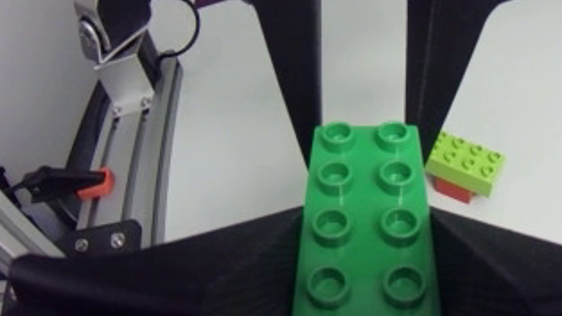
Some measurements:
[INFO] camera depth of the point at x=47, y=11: 168.1 centimetres
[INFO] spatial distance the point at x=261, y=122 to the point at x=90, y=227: 20.9 centimetres
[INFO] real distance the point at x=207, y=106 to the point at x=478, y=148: 31.1 centimetres
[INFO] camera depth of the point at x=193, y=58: 56.9 centimetres
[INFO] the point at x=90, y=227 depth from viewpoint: 34.0 centimetres
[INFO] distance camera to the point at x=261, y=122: 44.0 centimetres
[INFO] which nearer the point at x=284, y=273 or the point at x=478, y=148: the point at x=284, y=273
